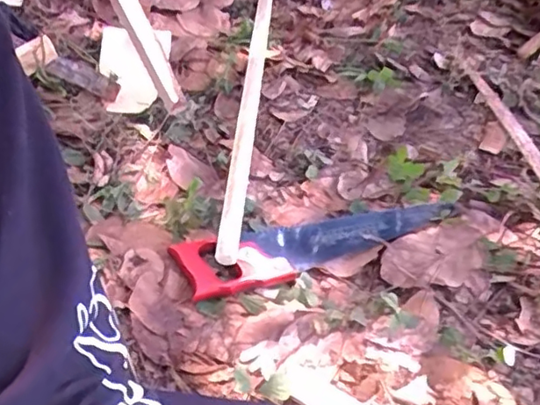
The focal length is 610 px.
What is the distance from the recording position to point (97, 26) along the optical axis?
1.089 meters

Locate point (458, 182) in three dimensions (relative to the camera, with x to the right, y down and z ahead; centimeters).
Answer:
(27.1, -2.9, 88.7)

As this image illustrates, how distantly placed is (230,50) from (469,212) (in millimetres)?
502

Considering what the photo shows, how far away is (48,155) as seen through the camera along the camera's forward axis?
308 mm

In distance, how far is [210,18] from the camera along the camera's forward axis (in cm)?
118.3

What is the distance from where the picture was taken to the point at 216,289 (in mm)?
738

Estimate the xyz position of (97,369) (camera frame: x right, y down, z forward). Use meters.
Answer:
(-0.101, 0.098, 0.351)

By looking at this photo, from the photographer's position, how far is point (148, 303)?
2.377 feet

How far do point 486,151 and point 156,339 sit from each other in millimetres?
634

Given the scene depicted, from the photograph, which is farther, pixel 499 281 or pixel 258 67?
pixel 258 67

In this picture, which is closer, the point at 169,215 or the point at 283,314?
the point at 283,314

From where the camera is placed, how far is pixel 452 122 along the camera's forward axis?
1078mm

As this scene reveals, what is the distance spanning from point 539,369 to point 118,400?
0.529 meters

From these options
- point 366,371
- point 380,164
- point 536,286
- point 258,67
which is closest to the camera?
point 366,371

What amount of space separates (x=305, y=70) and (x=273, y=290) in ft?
1.578

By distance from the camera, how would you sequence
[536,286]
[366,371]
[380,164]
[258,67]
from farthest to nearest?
[258,67]
[380,164]
[536,286]
[366,371]

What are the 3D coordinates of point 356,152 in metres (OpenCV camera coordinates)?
(0.138, -0.079, 0.975)

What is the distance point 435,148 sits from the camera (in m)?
1.003

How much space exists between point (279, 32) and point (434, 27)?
1.040 ft

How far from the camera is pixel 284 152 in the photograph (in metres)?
0.939

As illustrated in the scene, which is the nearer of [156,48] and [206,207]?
[206,207]

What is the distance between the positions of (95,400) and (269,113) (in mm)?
731

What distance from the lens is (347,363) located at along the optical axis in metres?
0.690
